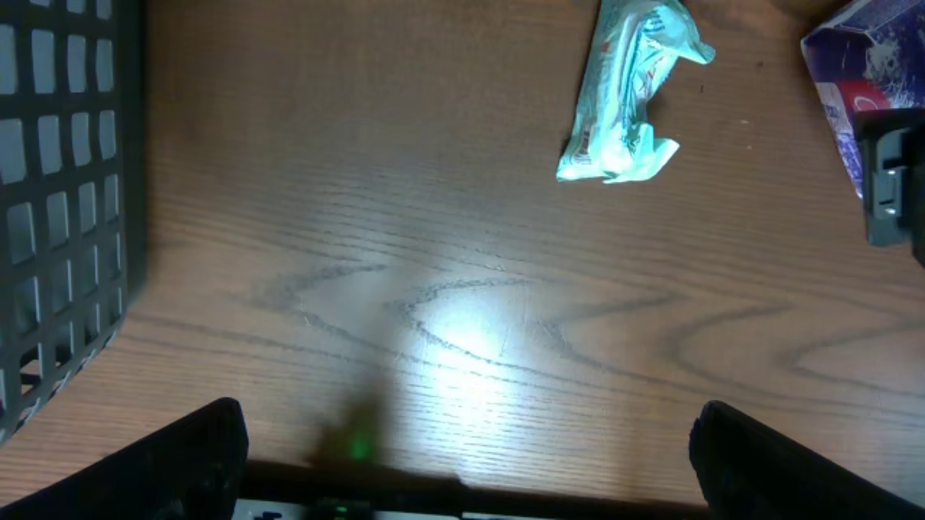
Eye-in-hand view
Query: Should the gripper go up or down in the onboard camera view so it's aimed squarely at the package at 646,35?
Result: up
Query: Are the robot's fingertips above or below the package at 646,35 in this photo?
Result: below
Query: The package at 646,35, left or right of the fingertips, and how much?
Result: right by 9.5 cm
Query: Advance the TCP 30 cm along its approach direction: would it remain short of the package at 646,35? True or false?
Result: false
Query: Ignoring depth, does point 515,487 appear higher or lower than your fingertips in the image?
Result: lower
